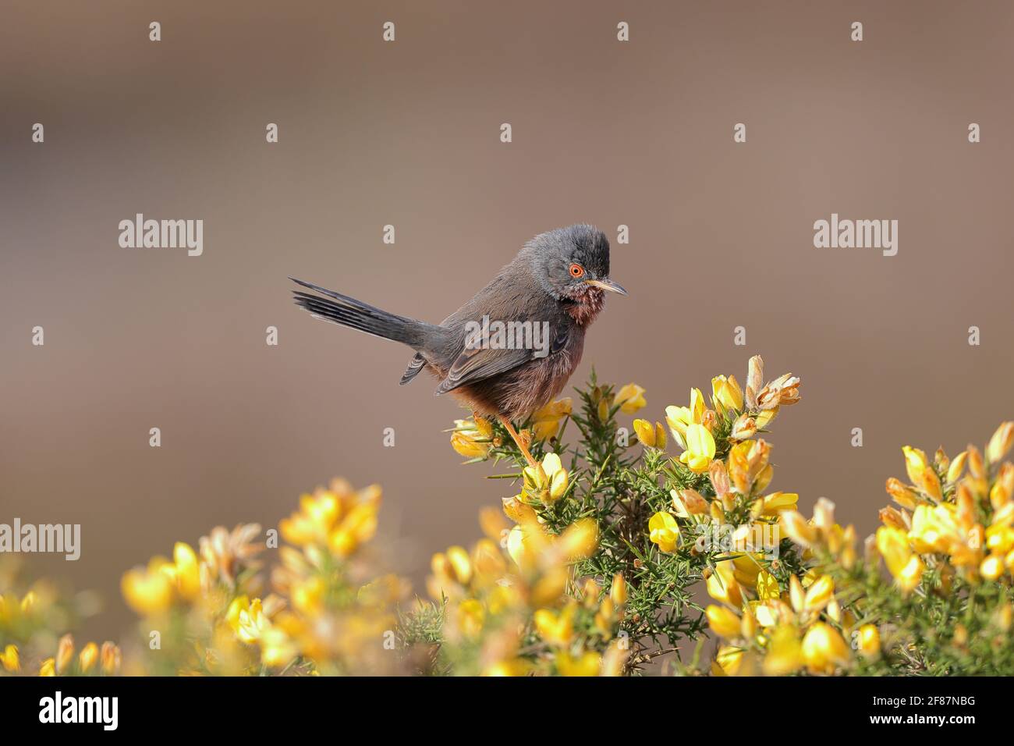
The object referred to as the perched bird is roughly 11.3 cm long.
